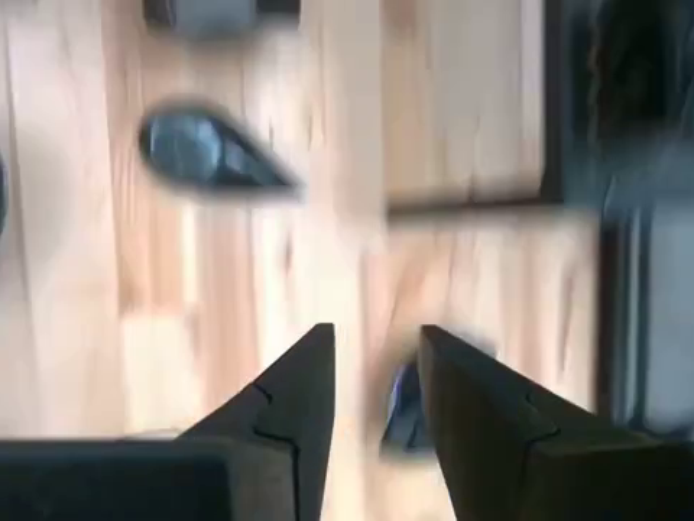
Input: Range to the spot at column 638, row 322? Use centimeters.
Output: around 47.0 cm
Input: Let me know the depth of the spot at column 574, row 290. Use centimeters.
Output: around 42.7 cm
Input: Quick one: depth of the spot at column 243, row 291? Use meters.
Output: around 0.292 m
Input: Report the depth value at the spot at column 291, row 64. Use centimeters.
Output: around 29.8 cm
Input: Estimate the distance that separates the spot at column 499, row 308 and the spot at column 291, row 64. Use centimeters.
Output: around 24.7 cm
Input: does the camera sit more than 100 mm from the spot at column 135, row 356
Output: yep
